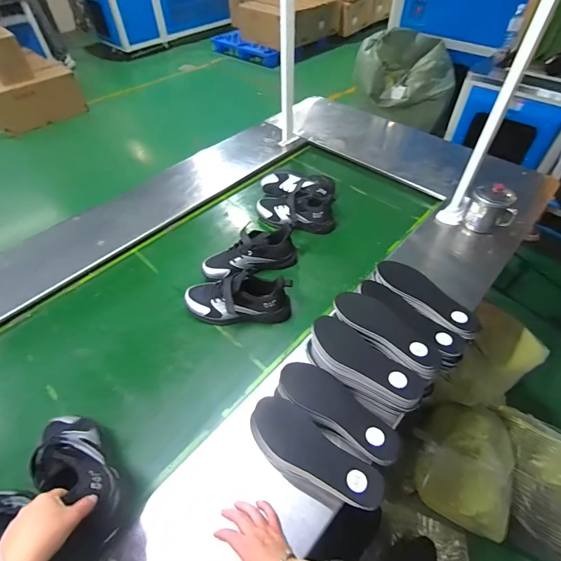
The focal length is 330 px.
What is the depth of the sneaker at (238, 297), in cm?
76.1
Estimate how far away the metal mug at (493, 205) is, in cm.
89.7
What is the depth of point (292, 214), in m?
0.918
